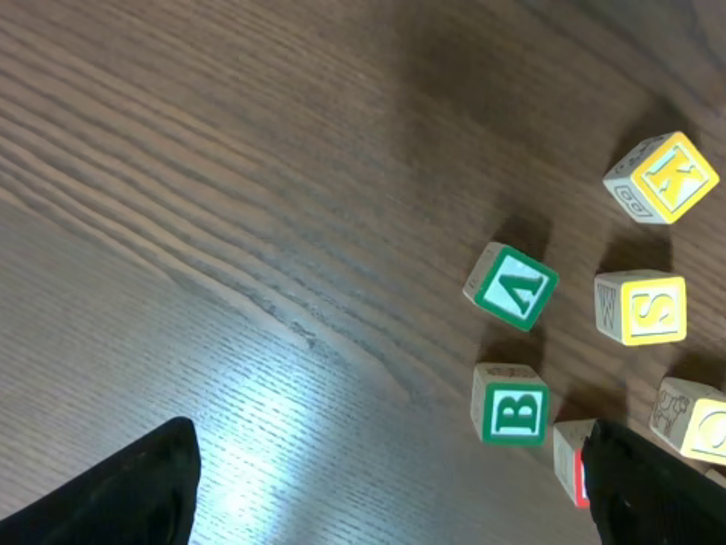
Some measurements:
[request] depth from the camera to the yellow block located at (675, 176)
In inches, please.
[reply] 8.5 in
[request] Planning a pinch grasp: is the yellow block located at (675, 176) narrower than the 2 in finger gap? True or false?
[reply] true
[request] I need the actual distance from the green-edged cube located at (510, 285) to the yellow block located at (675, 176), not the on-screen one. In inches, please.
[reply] 3.4 in
